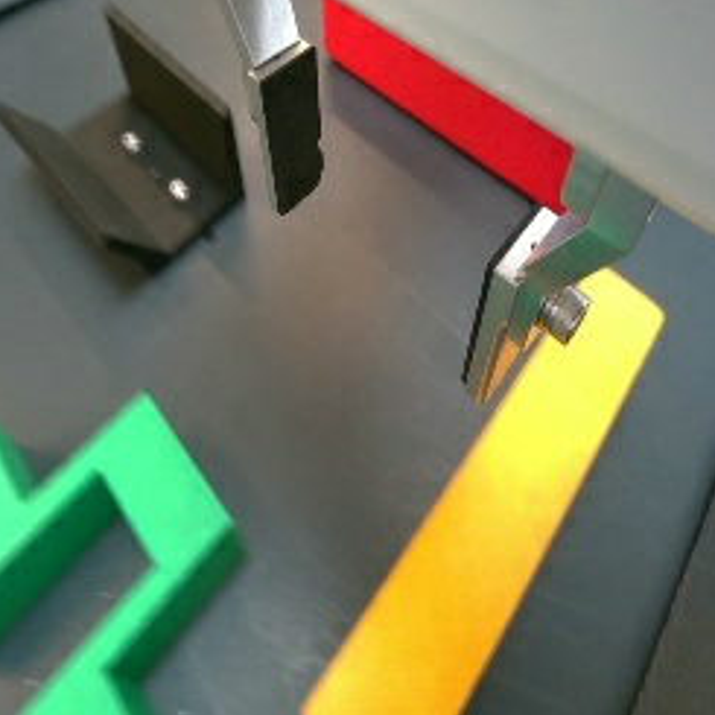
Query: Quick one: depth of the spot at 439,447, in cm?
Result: 22.0
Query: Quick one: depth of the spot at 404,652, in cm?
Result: 14.9
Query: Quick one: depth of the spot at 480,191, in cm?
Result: 29.5
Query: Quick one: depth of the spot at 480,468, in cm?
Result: 17.6
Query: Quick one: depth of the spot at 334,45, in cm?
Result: 34.1
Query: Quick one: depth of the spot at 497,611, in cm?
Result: 15.5
